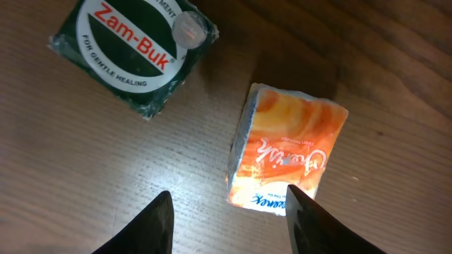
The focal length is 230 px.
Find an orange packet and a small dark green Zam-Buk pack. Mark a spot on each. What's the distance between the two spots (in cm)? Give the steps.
Orange packet: at (291, 123), depth: about 12.2 cm
Small dark green Zam-Buk pack: at (137, 41), depth: about 11.7 cm
Difference in the image plane: about 9.1 cm
Depth difference = 12.2 - 11.7 = 0.5 cm
Distance = sqrt(difference in the image plane^2 + depth difference^2) = sqrt(9.1^2 + 0.5^2) = 9.1 cm
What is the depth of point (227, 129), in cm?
15.4
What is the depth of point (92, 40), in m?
0.117
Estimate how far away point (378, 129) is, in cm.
15.4
